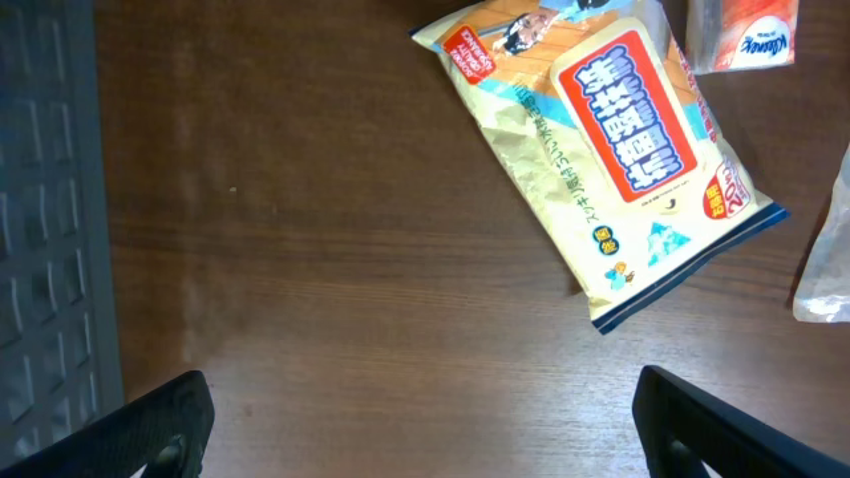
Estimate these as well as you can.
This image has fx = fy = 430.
how far do I still have to push forward to be even with the yellow packet near (x=567, y=71)
=> about 17.9 cm
Which direction and how far sideways to align the fingertips with the yellow packet near (x=567, y=71)?
=> right by 7.7 cm
